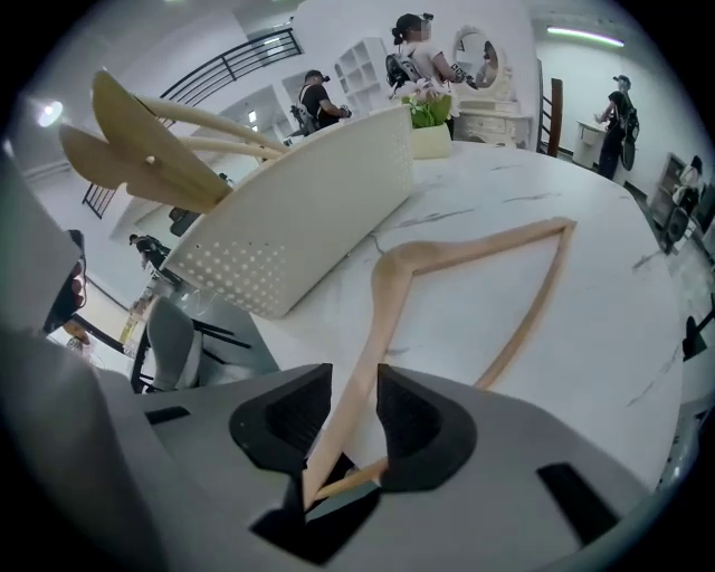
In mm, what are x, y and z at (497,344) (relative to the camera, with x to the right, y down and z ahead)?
(119, 53, 111)

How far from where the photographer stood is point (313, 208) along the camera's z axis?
0.532ft

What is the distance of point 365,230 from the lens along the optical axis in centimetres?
23.4

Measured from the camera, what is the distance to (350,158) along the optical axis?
0.157 metres

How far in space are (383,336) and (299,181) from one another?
0.164 metres

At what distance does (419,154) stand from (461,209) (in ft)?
0.853

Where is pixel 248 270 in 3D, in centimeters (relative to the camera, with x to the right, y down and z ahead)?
(-10.2, -1.0, 14.4)

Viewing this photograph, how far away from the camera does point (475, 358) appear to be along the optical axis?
11.3 centimetres

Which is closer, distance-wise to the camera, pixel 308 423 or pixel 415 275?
pixel 308 423

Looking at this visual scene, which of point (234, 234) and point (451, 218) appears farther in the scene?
point (451, 218)

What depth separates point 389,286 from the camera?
178mm

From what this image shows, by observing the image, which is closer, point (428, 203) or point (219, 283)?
point (219, 283)

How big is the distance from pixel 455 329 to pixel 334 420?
133 millimetres

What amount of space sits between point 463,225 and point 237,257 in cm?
26.4

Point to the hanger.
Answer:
(469, 250)

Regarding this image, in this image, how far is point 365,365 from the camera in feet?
0.468

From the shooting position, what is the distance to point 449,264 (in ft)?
0.556

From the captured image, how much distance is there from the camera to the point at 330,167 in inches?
5.84
